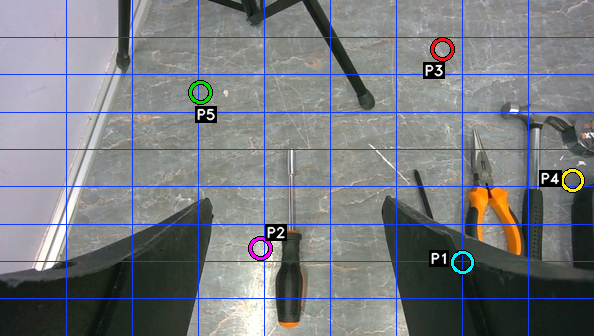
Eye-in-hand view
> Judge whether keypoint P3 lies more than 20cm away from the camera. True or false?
true
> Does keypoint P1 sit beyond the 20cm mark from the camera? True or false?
false
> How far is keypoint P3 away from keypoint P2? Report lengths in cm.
35.4
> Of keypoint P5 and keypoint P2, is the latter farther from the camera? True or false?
false
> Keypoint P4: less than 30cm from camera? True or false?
false
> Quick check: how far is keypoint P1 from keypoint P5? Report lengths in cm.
39.6
